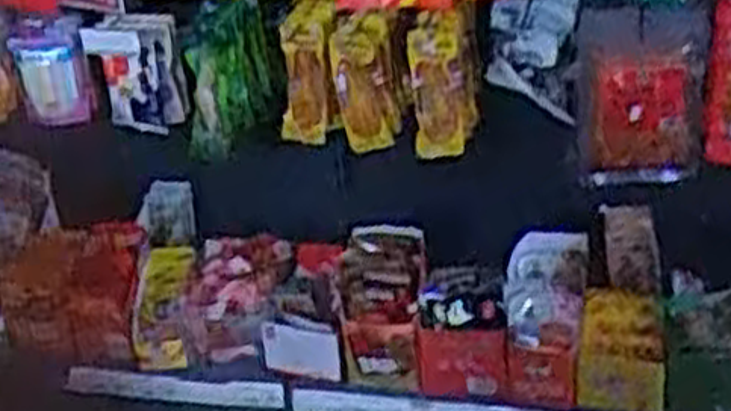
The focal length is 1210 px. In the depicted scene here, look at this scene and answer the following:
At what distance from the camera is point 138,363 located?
195.4 centimetres

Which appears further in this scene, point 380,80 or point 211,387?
point 211,387

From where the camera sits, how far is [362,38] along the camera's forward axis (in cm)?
166.3

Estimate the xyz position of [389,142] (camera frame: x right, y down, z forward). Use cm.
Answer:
(3.5, -9.2, 177.3)

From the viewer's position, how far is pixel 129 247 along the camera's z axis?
77.50 inches

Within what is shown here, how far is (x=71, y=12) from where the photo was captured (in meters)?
1.737

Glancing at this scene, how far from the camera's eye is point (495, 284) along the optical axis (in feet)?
5.975

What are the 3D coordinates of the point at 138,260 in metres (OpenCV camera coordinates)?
(-0.369, 0.090, 1.962)

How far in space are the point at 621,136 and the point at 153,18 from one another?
67.9 cm

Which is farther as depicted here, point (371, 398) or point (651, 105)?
point (371, 398)

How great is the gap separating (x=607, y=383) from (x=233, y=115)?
0.676 meters

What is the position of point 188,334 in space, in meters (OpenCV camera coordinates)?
(-0.278, 0.203, 1.905)

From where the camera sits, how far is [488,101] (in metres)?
1.745

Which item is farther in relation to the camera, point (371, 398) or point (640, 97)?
point (371, 398)

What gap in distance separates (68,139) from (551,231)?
78.8cm

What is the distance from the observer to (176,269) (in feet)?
6.353

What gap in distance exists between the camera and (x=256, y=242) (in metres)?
1.849

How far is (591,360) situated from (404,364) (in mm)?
271

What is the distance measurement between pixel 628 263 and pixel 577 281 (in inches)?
6.44

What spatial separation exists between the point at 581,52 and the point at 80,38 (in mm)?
723

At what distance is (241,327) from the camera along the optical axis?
1.877 meters
